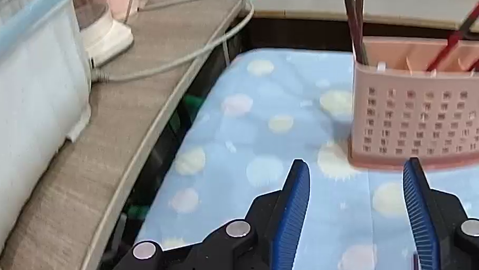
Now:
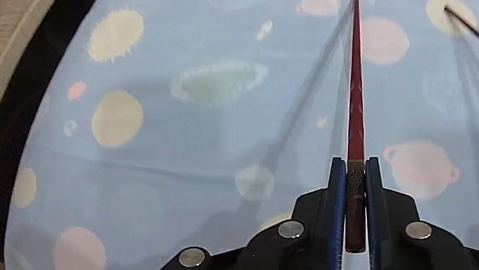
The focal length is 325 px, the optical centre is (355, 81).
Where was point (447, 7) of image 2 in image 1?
hidden
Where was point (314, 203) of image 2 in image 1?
on the gripper
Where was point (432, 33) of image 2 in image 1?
out of view
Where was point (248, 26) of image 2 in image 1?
out of view
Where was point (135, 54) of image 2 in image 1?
out of view
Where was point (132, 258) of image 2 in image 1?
out of view
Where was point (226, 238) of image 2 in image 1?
out of view
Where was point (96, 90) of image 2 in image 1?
out of view
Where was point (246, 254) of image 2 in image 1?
on the gripper
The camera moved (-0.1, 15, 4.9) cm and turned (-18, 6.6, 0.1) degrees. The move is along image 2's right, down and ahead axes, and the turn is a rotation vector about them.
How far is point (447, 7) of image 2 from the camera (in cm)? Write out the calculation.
Match in image 1: hidden, so can't triangulate
Depth by eye ≈ 30.6 cm
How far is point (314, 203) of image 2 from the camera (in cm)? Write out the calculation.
Match in image 1: it moves with the camera, so can't triangulate
Depth by eye ≈ 9.4 cm
